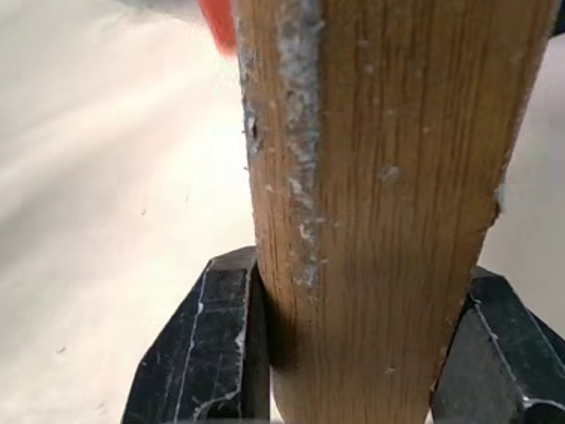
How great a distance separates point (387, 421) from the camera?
0.330ft

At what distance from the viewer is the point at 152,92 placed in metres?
0.332

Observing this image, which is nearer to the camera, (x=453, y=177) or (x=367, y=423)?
(x=453, y=177)

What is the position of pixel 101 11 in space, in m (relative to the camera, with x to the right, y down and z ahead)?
(-0.128, -0.142, 0.433)

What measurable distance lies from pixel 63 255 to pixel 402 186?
0.216m

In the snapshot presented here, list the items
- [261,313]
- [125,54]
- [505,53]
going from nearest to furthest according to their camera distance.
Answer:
[505,53]
[261,313]
[125,54]

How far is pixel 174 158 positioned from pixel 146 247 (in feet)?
0.185

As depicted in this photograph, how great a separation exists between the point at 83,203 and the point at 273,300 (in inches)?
8.44

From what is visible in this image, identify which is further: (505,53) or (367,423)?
(367,423)

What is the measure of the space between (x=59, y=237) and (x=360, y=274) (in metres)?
0.216

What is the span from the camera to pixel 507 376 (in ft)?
0.217

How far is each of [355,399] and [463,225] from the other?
0.042 meters

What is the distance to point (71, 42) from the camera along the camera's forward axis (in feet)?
1.338

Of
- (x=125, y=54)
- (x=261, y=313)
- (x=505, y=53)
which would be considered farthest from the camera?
(x=125, y=54)

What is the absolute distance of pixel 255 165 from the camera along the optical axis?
2.66 inches

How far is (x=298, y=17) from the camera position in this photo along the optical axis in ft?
0.203

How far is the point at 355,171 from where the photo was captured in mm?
64

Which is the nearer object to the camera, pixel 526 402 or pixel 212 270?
pixel 526 402

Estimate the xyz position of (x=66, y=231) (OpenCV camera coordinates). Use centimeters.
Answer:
(-9.5, 0.9, 26.3)

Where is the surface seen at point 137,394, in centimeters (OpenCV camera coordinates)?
(-1.6, 2.1, 6.6)

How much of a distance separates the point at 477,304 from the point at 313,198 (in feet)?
0.097

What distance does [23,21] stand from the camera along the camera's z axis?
0.462m

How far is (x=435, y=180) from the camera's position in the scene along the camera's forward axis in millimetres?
64
